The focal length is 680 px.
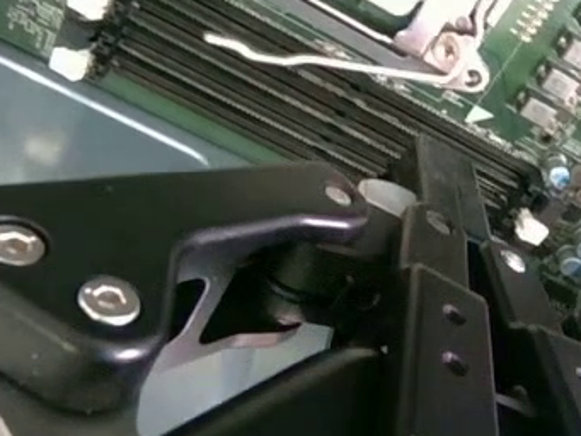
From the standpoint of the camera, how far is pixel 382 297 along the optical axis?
103mm

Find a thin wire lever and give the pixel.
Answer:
[309,62]

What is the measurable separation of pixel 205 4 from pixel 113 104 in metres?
0.046

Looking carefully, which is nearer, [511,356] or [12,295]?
[12,295]

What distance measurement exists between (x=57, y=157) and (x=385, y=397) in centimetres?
14.7

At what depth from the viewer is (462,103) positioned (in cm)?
20.7

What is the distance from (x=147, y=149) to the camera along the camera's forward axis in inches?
8.54

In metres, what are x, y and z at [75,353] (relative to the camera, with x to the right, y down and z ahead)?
(-0.021, 0.013, 0.070)

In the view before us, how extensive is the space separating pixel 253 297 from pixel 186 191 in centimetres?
2.3

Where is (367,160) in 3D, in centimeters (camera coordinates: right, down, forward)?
(2.5, -1.9, 22.2)

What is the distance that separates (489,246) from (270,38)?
0.110 metres

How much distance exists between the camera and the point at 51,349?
7.0 centimetres

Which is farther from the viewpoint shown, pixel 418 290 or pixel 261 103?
pixel 261 103

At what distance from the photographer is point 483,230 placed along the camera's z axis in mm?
126

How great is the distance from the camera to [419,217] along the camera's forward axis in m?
0.117

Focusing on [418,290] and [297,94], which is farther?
[297,94]

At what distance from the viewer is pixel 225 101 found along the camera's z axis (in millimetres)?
218

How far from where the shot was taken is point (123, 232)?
0.085 metres
